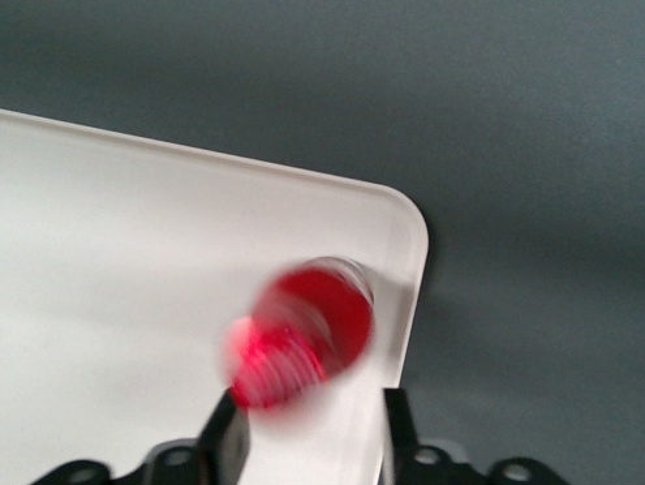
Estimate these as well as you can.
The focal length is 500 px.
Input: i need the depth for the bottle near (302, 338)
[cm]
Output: 14
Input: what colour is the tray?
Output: white or off-white
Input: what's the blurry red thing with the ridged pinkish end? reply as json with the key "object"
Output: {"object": "bottle"}
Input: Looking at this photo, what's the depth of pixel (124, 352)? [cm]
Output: 32
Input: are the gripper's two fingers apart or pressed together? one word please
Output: apart
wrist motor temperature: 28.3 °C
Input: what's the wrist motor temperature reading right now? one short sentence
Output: the wrist motor is at 28.3 °c.
